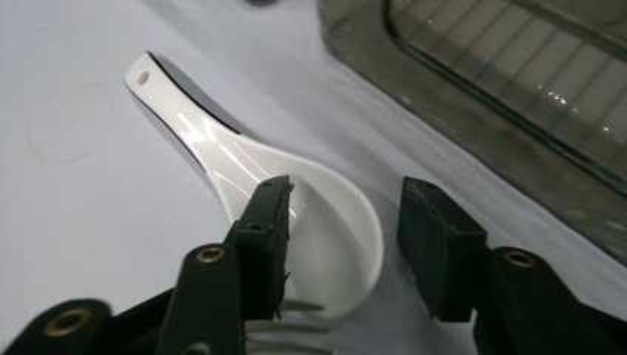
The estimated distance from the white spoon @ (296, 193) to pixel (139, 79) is 96 mm.
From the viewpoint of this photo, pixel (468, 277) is 70 mm away.
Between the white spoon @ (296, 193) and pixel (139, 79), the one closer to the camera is the white spoon @ (296, 193).
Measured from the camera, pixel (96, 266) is 119 mm away.
